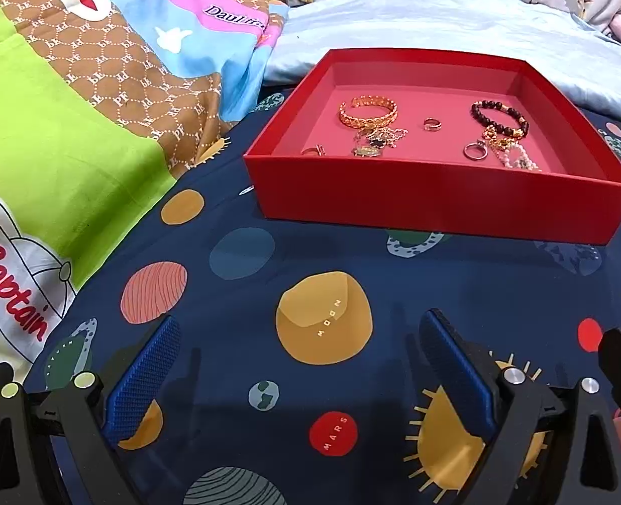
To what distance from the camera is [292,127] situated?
22.5 cm

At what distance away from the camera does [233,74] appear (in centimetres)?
31.6

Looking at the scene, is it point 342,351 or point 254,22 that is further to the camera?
point 254,22

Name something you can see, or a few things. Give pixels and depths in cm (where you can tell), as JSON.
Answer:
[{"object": "red tray", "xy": [438, 200], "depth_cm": 15.1}, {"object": "gold chain bracelet", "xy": [368, 112]}, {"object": "cartoon monkey quilt", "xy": [21, 99]}, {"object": "dark bead bracelet", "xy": [498, 117]}]

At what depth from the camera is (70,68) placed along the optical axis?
0.622 ft

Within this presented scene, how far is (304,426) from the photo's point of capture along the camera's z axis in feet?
0.38

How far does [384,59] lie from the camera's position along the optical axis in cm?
29.6

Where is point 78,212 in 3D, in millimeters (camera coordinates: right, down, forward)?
(-168, -25, 177)

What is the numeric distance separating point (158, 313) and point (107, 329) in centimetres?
3.9

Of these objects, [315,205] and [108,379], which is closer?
[108,379]

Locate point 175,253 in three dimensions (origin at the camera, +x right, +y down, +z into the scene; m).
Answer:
(-0.090, 0.002, 0.193)

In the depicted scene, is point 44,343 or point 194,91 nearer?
point 44,343

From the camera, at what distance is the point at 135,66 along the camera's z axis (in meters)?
0.25

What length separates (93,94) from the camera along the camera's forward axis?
211 millimetres

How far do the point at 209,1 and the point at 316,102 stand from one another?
36.6cm

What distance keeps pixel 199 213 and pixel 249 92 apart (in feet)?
0.69

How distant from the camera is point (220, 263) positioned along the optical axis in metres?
0.18

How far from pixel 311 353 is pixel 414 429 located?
0.192ft
